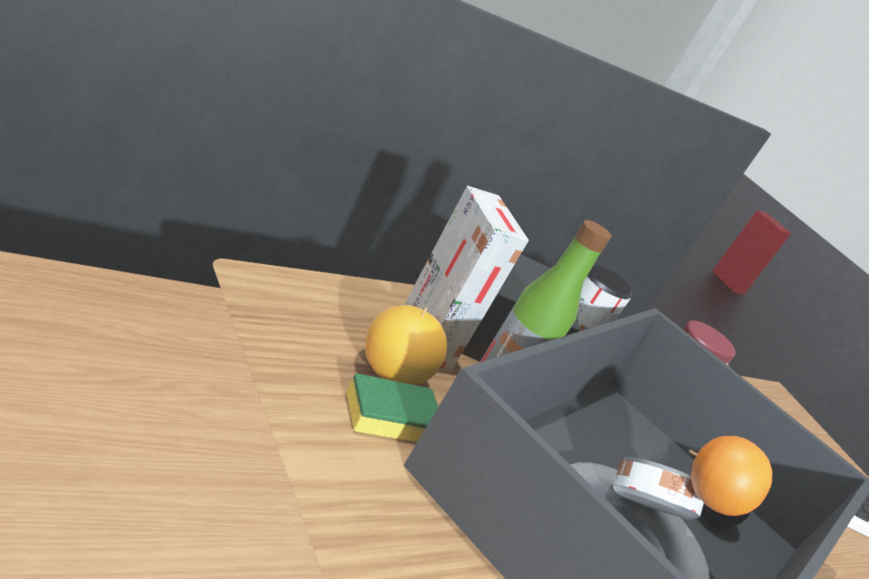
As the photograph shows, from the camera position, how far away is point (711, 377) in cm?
93.3

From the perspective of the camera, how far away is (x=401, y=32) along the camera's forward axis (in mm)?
1060

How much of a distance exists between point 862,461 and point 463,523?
2.540 meters

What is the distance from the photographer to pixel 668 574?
1.870 ft

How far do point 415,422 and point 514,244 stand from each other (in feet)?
0.676

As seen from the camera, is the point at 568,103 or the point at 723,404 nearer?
the point at 723,404

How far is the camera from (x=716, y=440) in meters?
0.722

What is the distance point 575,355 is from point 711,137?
0.698 metres

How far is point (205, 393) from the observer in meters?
0.685

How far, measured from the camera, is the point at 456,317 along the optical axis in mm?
842

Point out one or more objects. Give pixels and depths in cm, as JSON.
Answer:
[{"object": "sponge", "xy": [389, 407], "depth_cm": 74.0}]

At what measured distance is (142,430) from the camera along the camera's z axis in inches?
24.44

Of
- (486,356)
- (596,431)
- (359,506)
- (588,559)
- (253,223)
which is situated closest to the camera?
(588,559)

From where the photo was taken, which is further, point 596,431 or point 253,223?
point 253,223

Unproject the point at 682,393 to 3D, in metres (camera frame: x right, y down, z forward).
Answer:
(0.299, 0.125, 0.958)

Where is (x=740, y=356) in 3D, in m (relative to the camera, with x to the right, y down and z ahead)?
(1.164, 0.257, 3.026)

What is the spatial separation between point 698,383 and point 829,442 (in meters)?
0.385

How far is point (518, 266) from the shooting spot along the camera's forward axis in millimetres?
969
